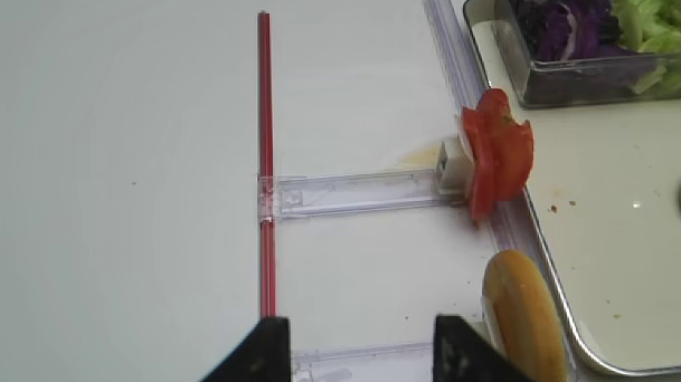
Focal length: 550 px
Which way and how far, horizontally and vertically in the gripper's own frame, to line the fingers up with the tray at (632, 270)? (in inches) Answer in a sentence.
Aligning the claw with the tray at (632, 270) in the end effector's frame takes 7.3 inches right and 3.6 inches down.
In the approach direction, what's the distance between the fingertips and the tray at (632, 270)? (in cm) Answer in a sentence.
The forward offset of the tray at (632, 270) from the gripper's fingertips along the gripper's pointing direction is 23.2 centimeters.
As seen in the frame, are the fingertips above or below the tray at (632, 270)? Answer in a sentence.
In the frame, the fingertips are below the tray at (632, 270).
